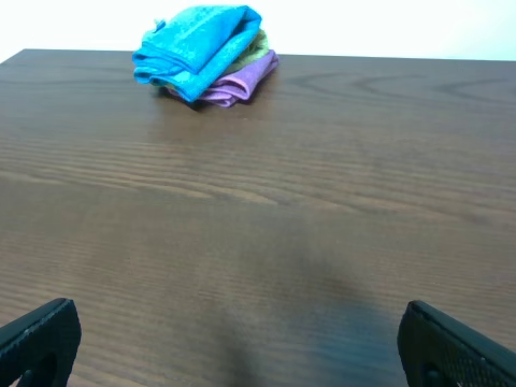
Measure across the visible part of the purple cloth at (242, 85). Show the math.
True span: about 3.7 cm
Opposite edges: (235, 72), (249, 97)
Span in pixels = sqrt((249 - 235)^2 + (97 - 72)^2) = 29 px
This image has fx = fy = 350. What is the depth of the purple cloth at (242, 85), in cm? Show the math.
Distance = focal length * true span / span in pixels = 350 * 3.7 / 29 = 44.7 cm
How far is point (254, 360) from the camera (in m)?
0.224
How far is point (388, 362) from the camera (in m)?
0.218
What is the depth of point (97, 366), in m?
0.226
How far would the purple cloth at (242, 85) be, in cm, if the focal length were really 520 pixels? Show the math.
Distance = focal length * true span / span in pixels = 520 * 3.7 / 29 = 66.3 cm
